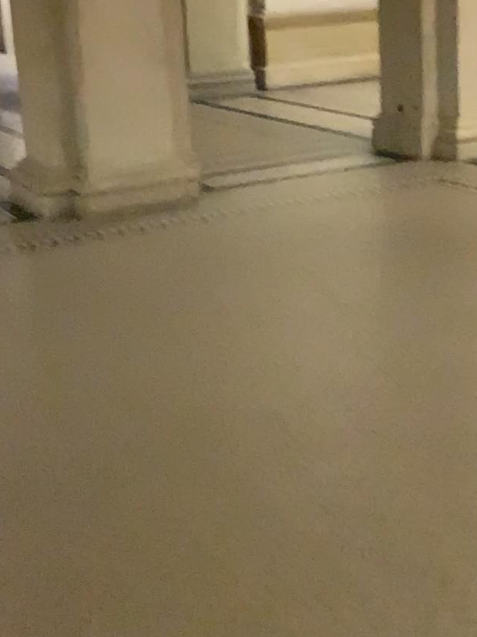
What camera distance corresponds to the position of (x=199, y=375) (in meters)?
4.31

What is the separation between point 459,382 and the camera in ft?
13.5

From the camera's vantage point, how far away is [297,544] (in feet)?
10.2

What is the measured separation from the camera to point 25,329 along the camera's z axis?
4.92 meters

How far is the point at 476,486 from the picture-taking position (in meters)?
3.35

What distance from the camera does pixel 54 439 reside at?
385 centimetres
